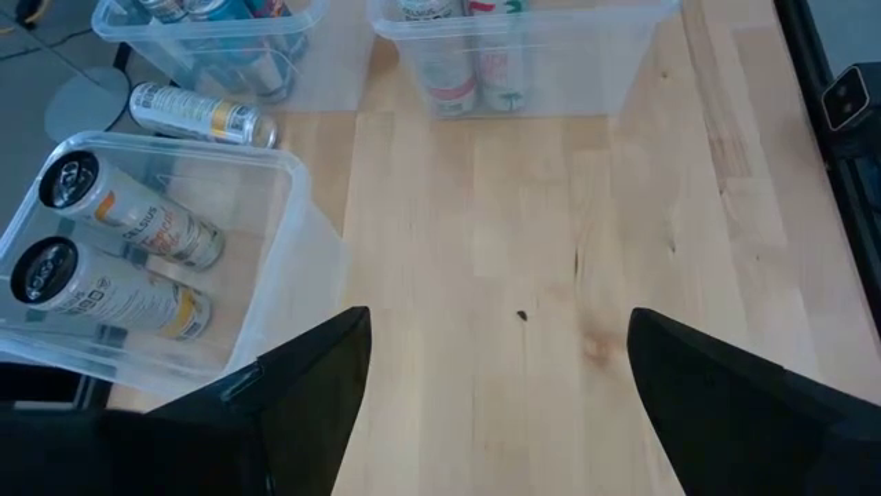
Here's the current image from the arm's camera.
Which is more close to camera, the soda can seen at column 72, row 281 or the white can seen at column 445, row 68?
The soda can.
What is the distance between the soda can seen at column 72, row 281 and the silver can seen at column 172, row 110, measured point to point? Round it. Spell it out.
Twenty-five centimetres.
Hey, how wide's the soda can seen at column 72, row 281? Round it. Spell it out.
Five centimetres.
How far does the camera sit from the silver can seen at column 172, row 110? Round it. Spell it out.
Fifty centimetres.
